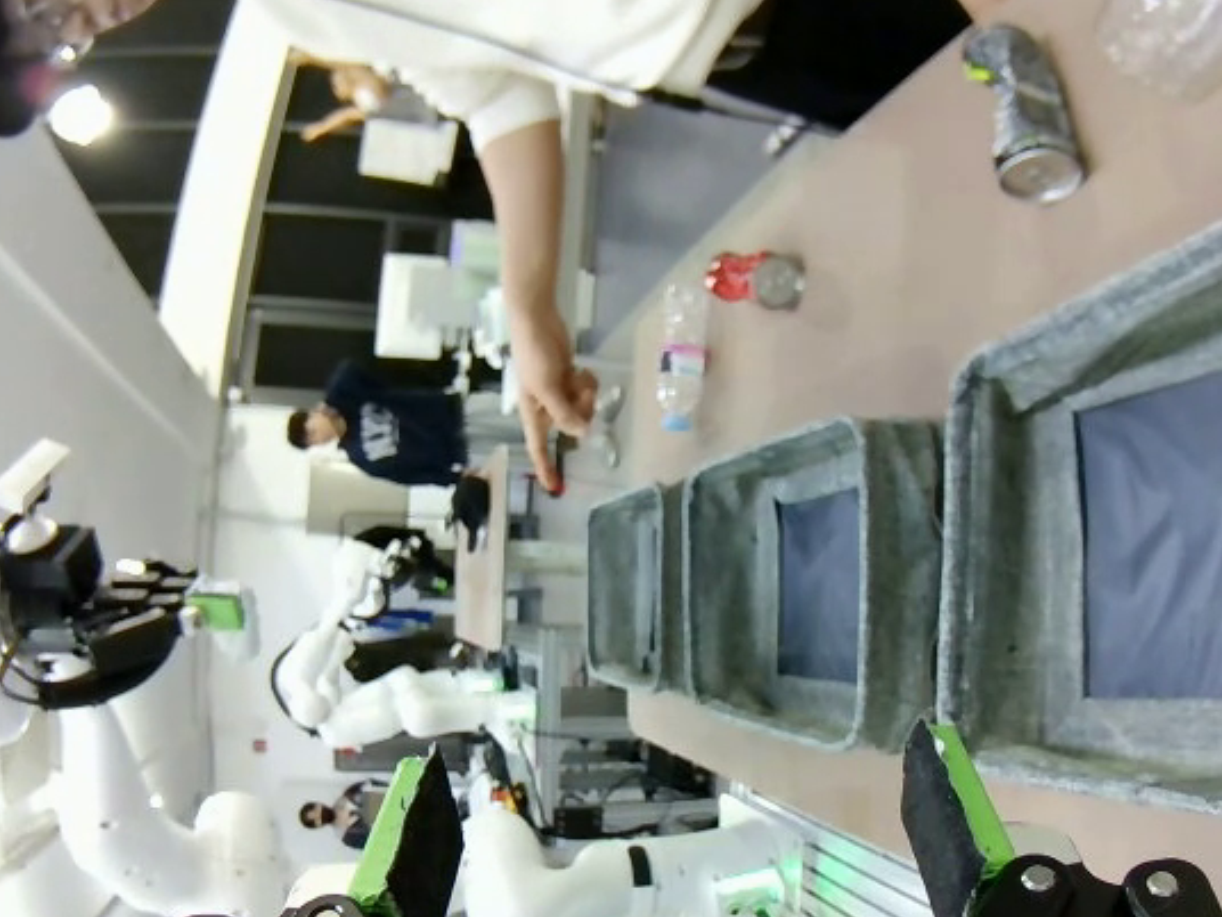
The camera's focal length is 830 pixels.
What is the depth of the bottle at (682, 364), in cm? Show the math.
Real size: about 17.2 cm
Endpoints: (678, 430), (688, 285)
Apparent size = sqrt((688 - 678)^2 + (430 - 285)^2) = 145 px
Distance = focal length * real size / apparent size = 830 * 17.2 / 145 = 98.5 cm
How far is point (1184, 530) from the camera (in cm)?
35.0
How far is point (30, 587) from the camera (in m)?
0.45
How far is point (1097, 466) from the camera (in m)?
0.41
